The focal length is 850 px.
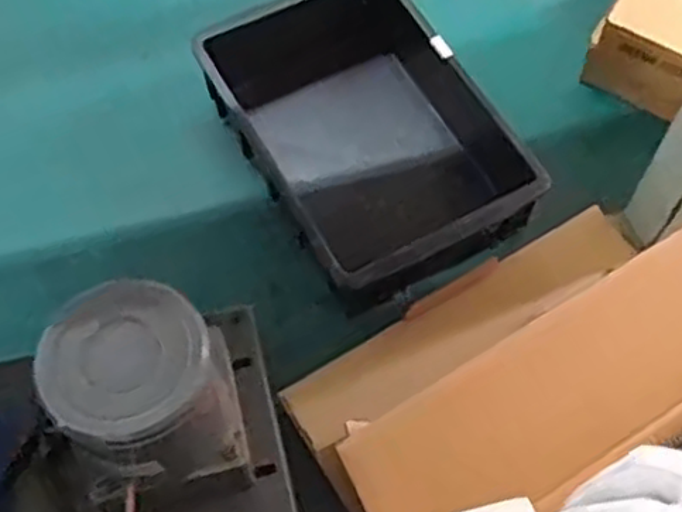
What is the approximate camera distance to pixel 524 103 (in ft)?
3.092

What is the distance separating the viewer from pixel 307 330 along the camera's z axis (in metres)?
0.751

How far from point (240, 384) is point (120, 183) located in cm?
52.7

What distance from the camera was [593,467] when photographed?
679 millimetres

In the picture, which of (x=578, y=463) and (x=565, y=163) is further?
(x=565, y=163)

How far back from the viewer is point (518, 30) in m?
0.935

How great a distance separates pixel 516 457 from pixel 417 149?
31.3cm

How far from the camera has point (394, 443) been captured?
2.078 ft

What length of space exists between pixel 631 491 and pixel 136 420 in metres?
0.206

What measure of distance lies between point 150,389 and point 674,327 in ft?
1.480

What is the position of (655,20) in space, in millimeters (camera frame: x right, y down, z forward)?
(280, -209, 744)

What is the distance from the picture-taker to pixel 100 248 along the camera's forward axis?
766 millimetres

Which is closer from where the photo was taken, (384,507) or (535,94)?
(384,507)

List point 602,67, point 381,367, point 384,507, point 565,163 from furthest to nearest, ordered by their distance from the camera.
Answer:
point 565,163
point 602,67
point 381,367
point 384,507

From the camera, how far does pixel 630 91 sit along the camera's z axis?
797 mm

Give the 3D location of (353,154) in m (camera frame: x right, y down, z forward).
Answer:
(0.013, -0.097, 0.826)

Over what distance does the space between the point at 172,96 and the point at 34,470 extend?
55.3cm

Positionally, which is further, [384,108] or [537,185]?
[384,108]

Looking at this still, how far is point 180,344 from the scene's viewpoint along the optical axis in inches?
15.26

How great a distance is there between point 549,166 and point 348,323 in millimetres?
331

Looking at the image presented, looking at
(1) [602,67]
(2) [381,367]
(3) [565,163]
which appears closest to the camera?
(2) [381,367]

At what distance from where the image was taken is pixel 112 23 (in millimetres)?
967

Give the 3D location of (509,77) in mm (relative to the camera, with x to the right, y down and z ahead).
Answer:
(188, -198, 940)
